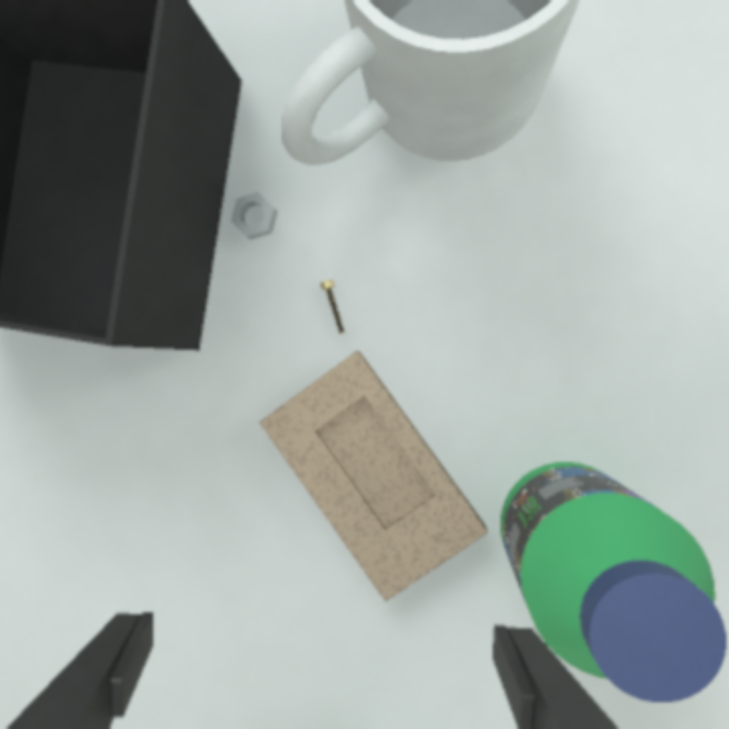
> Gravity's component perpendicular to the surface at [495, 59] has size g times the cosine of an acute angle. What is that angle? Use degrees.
90
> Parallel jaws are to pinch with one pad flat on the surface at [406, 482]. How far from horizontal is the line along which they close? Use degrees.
90
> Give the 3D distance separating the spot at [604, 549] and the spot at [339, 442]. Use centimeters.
12.5
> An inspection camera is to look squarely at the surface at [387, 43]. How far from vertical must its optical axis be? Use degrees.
89
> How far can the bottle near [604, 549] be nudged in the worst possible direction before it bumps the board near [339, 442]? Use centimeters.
0.5
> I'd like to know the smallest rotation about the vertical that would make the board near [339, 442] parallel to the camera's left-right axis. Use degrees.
54
